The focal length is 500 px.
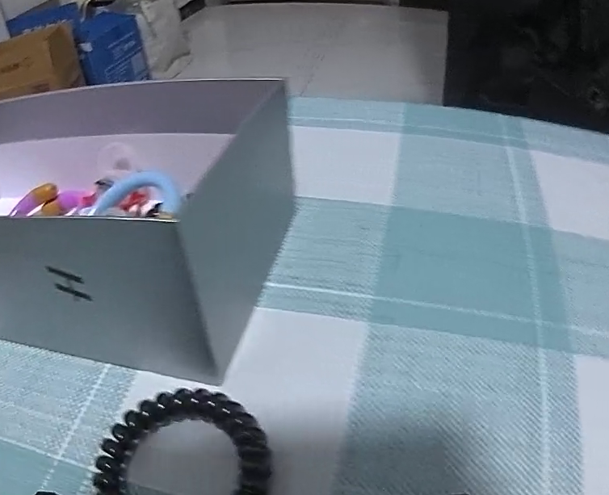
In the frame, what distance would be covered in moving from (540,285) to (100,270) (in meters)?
0.155

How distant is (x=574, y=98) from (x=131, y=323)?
39.4cm

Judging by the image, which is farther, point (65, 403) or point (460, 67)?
point (460, 67)

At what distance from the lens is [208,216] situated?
0.129 meters

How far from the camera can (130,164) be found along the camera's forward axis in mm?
220

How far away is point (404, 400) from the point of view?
0.142 m

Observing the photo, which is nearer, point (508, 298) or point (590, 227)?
point (508, 298)

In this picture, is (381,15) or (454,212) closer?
(454,212)

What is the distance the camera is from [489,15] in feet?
1.322

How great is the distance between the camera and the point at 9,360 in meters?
0.162

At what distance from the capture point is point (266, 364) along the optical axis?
0.156 meters

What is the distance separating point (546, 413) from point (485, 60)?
39.3 cm

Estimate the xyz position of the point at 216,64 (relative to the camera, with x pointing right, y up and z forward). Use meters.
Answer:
(-0.285, 0.644, 1.624)

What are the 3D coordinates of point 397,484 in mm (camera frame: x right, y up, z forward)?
(26, -62, 121)

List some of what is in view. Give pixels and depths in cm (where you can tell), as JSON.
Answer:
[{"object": "black coil hair tie", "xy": [183, 472]}, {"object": "checked tablecloth", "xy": [486, 366], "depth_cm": 15.0}, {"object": "teal-and-white checked cloth", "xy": [470, 301], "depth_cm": 17.3}]

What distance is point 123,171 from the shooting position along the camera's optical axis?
0.734 ft

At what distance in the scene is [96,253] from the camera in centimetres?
12.2

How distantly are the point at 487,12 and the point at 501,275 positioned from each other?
0.332 meters
